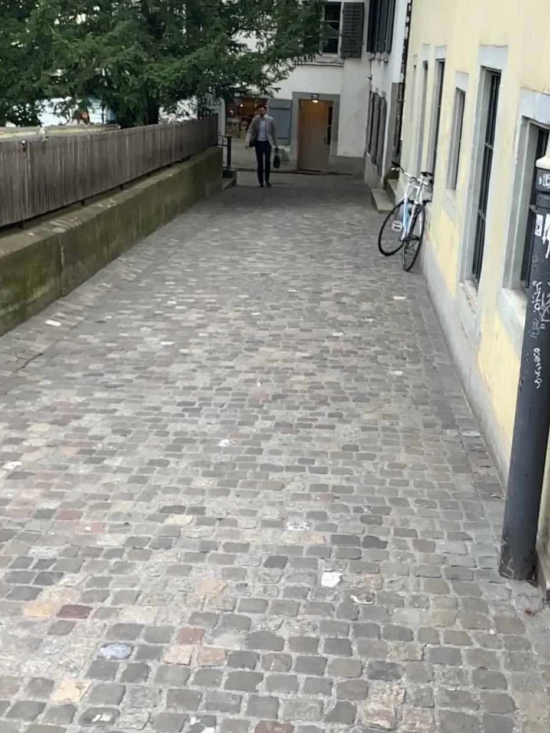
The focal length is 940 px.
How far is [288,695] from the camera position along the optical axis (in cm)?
253

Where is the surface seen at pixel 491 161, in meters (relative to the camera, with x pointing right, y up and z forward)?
(1.11, 1.06, 4.81)

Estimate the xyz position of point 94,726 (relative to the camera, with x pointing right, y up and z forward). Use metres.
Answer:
(-0.45, -0.90, 2.39)

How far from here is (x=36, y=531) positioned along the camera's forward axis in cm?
347

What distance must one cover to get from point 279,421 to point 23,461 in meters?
1.26

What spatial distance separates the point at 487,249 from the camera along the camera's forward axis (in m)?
4.83

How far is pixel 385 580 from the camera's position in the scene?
10.3ft

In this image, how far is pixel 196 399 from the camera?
16.4ft

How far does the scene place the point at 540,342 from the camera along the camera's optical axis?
10.0 ft

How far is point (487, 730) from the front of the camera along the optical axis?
2395 millimetres

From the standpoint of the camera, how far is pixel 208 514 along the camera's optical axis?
12.0ft

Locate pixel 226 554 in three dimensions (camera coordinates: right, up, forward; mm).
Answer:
(-170, -659, 3330)

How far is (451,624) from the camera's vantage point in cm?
287
